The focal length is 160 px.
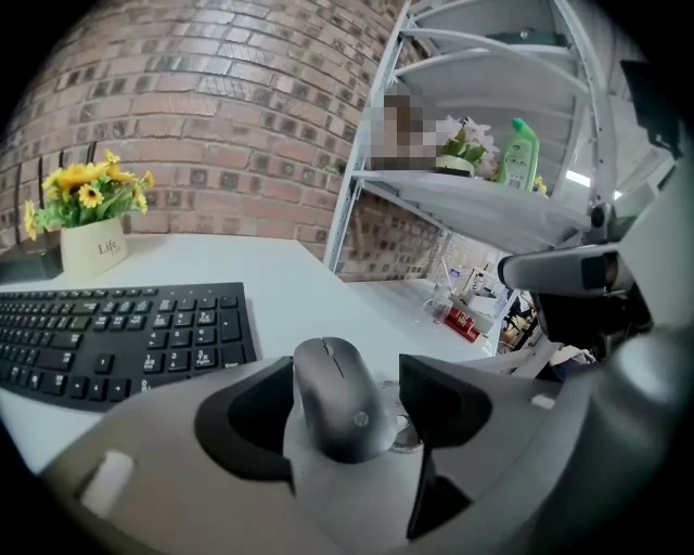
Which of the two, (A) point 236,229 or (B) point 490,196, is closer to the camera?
(B) point 490,196

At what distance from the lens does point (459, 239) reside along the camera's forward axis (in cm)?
133.0

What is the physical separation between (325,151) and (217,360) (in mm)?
560

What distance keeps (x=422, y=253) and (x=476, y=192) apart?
2.761ft

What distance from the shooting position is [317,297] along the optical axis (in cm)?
24.3

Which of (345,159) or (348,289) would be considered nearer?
(348,289)

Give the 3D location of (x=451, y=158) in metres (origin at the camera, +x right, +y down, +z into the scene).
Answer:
(0.260, -0.292, 0.314)

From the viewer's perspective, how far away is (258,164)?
1.155 feet

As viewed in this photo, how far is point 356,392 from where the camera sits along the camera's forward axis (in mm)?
75

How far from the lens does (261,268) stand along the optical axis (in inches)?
10.90

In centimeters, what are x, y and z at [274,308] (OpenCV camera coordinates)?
(-8.9, 4.0, 19.2)

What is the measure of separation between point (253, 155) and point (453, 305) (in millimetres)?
898

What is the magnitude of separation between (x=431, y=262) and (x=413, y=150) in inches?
37.15

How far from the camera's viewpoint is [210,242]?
0.316m

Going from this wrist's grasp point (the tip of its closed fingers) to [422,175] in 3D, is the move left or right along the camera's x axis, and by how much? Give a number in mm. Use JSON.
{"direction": "right", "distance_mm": 151}

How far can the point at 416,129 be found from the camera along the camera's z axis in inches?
13.69

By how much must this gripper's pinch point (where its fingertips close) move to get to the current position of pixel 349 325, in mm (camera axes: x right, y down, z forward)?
(-4, 10, 93)

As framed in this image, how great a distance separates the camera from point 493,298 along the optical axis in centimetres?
58.8

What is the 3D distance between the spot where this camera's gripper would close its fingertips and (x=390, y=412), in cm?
6.7

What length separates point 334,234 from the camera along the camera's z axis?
52.0cm

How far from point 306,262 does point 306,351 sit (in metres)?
0.281

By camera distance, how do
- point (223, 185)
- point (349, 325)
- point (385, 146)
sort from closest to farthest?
point (349, 325) → point (223, 185) → point (385, 146)

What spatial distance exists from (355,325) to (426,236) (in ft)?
3.123

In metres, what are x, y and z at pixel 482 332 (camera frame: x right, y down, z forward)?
(0.578, 0.242, 0.564)

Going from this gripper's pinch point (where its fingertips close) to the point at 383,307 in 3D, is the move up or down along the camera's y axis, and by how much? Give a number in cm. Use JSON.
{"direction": "down", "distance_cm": 5.9}

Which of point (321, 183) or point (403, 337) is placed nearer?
point (403, 337)

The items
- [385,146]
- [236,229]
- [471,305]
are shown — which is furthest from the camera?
[471,305]
